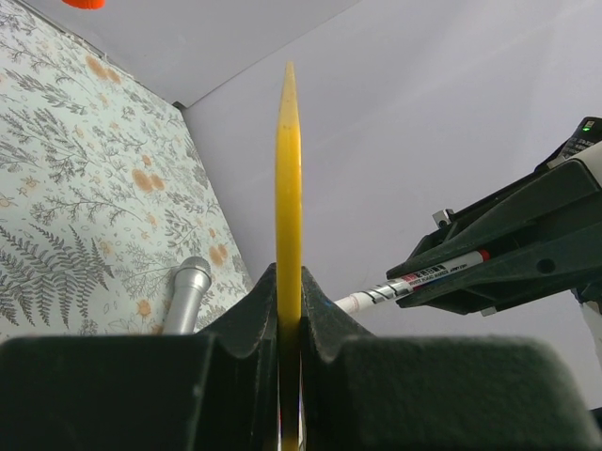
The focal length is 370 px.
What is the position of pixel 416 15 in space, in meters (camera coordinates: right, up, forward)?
(0.250, 0.435, 0.743)

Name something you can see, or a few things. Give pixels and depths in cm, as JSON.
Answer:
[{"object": "marker", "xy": [423, 277], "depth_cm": 20.2}]

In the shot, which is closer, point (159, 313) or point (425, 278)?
point (425, 278)

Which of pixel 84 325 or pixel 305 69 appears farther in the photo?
pixel 305 69

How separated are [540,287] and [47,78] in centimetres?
55.6

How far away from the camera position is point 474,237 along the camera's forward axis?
0.677ft

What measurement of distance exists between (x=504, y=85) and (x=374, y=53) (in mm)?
259

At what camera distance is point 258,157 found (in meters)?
0.818

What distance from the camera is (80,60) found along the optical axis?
0.541 meters

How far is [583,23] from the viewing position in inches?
25.99

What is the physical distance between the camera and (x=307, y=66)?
0.802m

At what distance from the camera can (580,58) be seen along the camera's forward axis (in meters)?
0.657

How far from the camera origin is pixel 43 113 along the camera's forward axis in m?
0.417

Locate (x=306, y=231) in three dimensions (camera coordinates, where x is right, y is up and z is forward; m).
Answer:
(0.026, -0.006, 0.777)

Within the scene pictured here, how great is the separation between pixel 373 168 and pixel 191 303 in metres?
0.465

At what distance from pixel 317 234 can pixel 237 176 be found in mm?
225

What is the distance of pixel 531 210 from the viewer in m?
0.206

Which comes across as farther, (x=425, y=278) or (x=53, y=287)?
(x=53, y=287)
